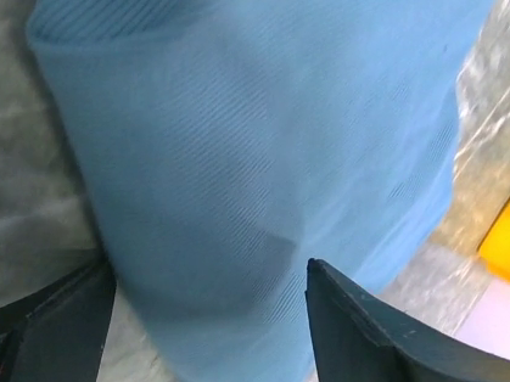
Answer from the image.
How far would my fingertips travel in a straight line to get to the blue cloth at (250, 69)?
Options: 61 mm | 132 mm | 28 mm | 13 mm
61 mm
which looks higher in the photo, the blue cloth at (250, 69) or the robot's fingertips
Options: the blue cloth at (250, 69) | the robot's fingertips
the blue cloth at (250, 69)
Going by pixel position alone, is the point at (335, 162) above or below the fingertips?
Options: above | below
above
